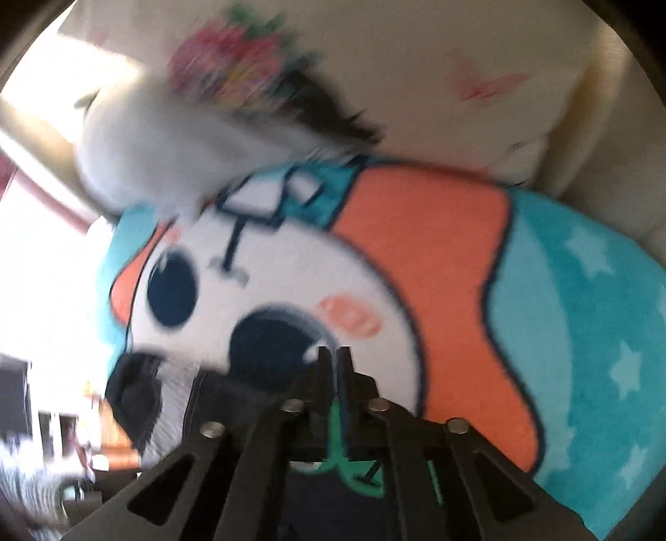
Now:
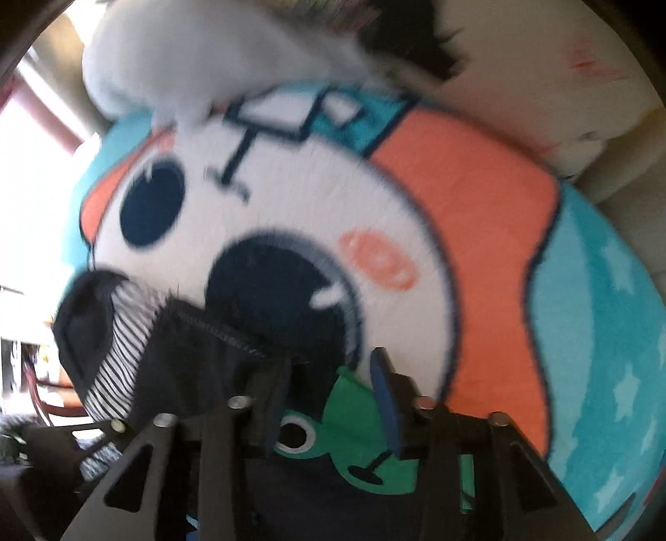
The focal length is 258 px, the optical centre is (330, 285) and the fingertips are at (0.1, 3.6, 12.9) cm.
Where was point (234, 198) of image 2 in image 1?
[235, 283]
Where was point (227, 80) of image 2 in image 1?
[211, 177]
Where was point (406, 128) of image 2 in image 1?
[359, 193]
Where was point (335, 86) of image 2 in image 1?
[297, 165]
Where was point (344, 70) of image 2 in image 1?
[299, 150]
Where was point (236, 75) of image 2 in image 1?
[217, 172]
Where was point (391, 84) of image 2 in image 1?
[341, 151]
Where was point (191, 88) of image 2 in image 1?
[182, 188]
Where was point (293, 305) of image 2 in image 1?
[292, 364]
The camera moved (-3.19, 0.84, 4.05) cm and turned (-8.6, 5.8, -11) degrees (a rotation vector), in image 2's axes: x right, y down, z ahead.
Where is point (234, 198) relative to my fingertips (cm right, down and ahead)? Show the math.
In image 1: (235, 283)
Lens distortion: too large to triangulate
Depth by eye ≈ 15.9 cm
Right of the camera ≈ -6.5 cm
Down from the camera ≈ -5.9 cm
Offset = (right, down, depth) - fingertips = (-6.5, -5.9, 15.9) - (0.1, 3.6, 12.9) = (-6.6, -9.5, 3.0) cm
Is that point where the fingertips would close? no
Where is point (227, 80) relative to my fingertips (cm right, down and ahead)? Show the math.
In image 1: (211, 177)
Lens distortion: too large to triangulate
Depth by eye ≈ 14.8 cm
Right of the camera ≈ -8.5 cm
Down from the camera ≈ -16.8 cm
Offset = (right, down, depth) - fingertips = (-8.5, -16.8, 14.8) - (0.1, 3.6, 12.9) = (-8.6, -20.4, 1.9) cm
Is that point where the fingertips would close? no
